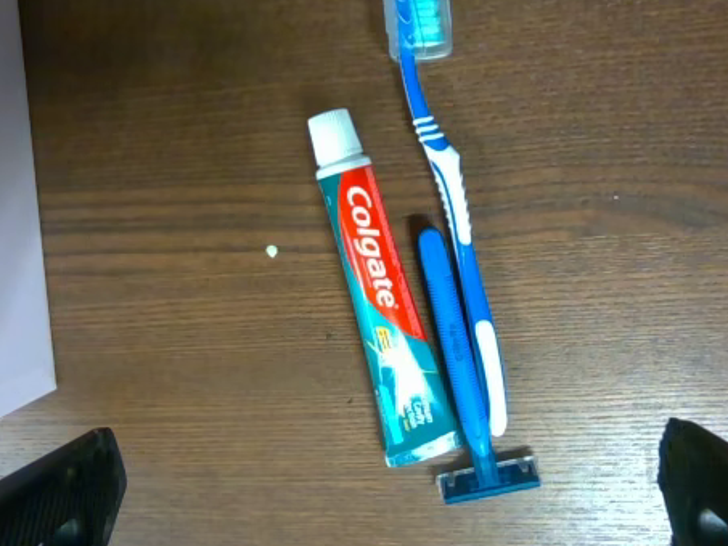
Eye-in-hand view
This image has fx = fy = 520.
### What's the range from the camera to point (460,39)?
20 centimetres.

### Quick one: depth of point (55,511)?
7 centimetres.

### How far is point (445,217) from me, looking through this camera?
21 centimetres.

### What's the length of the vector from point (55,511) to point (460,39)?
20 centimetres.

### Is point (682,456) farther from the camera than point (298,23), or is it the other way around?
Point (298,23).

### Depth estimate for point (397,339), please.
20 centimetres.

